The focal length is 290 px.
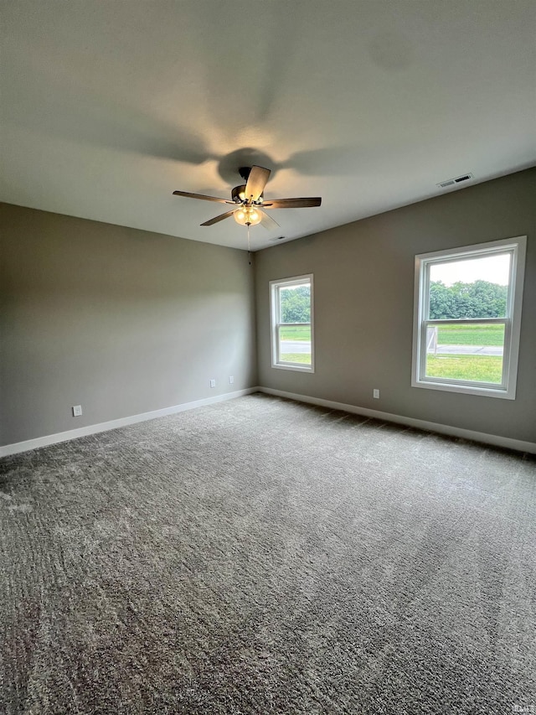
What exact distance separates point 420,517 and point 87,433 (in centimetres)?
376

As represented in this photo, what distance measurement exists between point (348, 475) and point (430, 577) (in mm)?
1063

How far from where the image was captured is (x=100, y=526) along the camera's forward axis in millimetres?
1989

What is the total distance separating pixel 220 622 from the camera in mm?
1324

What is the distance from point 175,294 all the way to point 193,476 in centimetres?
286

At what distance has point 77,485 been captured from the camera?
2.51m

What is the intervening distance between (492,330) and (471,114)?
2020 mm

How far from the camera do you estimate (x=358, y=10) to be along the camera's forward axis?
1.28 metres

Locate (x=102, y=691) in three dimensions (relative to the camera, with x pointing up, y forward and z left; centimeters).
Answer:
(-123, 107, 61)

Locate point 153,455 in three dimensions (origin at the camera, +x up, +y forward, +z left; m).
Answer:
(-1.04, 3.07, 1.22)

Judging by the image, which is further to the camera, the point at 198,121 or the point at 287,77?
the point at 198,121

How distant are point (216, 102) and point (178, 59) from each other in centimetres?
32

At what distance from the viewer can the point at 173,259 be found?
14.5 ft

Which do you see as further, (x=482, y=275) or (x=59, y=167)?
(x=482, y=275)

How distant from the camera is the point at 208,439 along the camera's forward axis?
347cm

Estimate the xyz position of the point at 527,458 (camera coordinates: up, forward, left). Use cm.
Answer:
(-97, 279, -251)

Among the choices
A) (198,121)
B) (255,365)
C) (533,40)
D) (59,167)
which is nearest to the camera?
(533,40)

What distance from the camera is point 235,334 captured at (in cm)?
533

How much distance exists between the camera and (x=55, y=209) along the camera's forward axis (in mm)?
3283

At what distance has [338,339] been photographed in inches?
172

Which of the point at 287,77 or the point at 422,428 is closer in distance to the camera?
the point at 287,77

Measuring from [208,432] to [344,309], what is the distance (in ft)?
8.48

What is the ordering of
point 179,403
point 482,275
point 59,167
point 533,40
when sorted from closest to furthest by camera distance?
point 533,40, point 59,167, point 482,275, point 179,403
